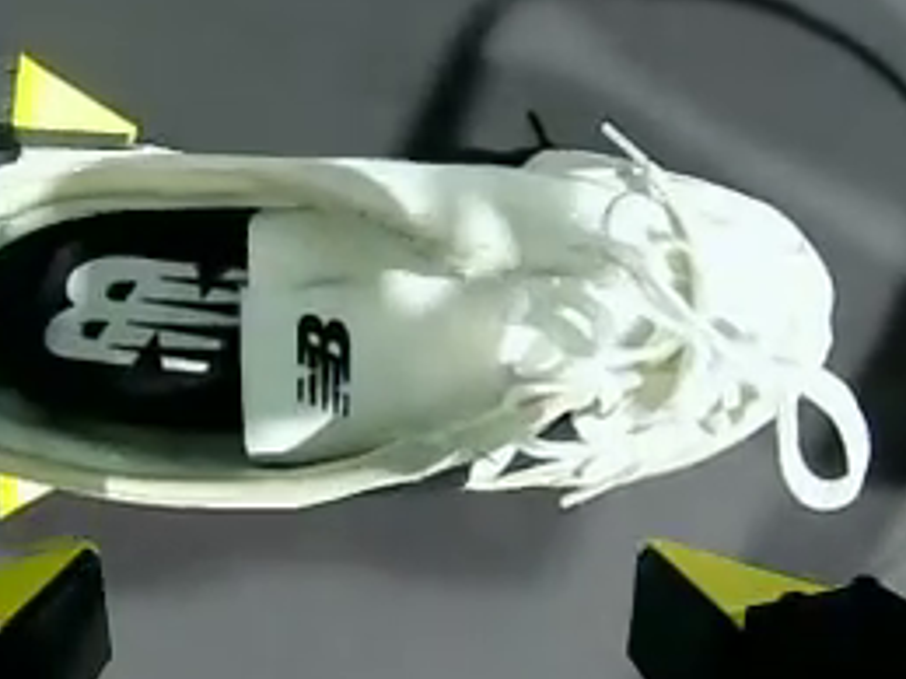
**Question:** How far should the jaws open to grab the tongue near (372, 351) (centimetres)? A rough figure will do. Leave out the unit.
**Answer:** 6

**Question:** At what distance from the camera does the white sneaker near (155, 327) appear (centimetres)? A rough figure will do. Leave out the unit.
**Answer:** 19

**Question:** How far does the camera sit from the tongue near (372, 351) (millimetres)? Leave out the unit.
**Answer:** 157

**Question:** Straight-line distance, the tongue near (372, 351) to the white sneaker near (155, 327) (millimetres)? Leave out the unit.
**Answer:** 66

